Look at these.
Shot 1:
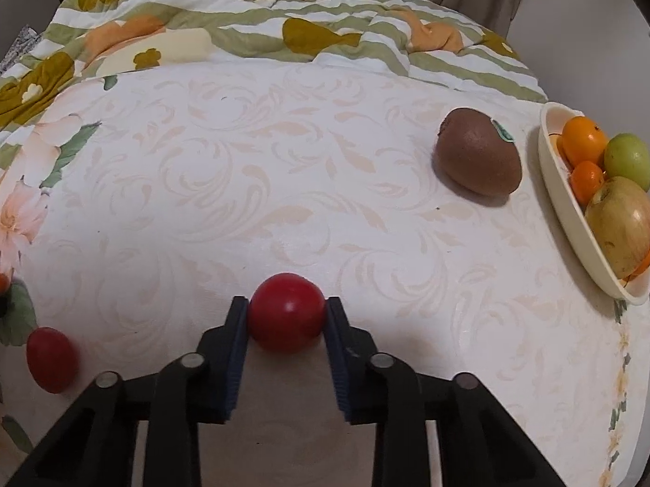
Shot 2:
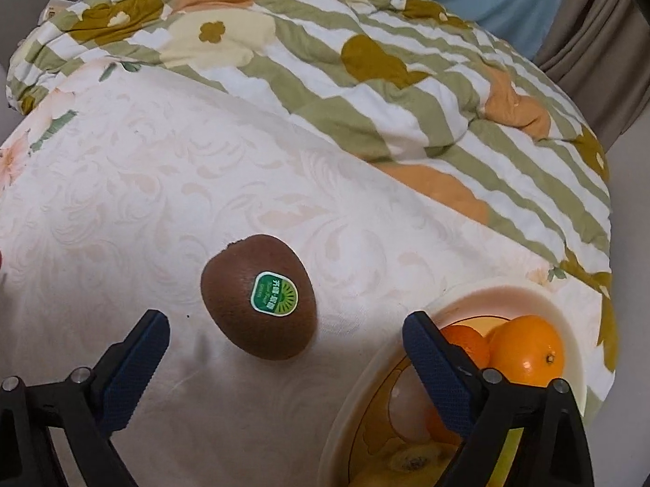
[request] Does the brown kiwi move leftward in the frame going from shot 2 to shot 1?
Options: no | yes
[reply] no
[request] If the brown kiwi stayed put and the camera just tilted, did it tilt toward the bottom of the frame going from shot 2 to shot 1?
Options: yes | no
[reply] yes
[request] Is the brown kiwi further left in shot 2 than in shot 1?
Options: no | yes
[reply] yes
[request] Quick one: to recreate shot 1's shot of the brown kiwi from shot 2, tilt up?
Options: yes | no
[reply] no
